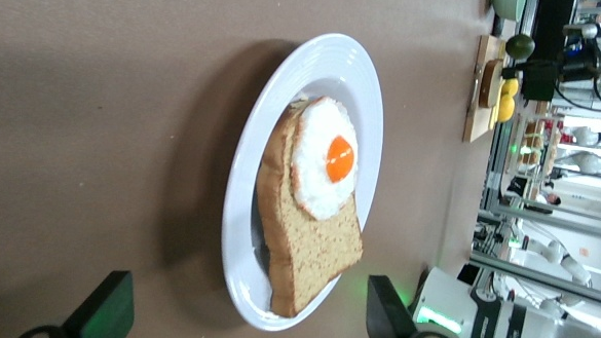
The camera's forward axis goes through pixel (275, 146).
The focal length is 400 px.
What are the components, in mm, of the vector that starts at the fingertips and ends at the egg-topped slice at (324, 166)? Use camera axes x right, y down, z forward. 45, -47, 120
